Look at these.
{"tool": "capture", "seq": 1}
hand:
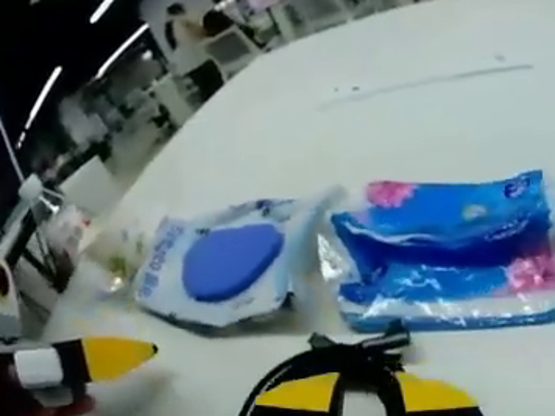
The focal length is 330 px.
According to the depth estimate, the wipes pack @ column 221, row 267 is 270 mm from the camera.
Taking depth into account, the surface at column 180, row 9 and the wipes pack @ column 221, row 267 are 3223 mm apart.
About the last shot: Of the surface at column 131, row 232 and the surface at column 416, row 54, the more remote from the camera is the surface at column 416, row 54.
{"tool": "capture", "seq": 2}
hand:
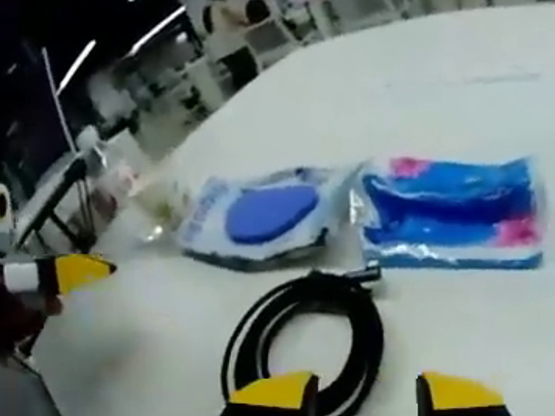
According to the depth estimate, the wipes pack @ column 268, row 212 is 328 mm from the camera.
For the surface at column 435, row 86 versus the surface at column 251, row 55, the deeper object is the surface at column 251, row 55.
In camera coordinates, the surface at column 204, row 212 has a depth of 387 mm.
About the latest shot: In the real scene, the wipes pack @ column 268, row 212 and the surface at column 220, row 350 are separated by 142 mm, point to point.
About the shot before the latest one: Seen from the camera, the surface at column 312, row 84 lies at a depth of 538 mm.
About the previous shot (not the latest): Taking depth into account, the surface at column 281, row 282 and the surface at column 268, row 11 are 3629 mm apart.
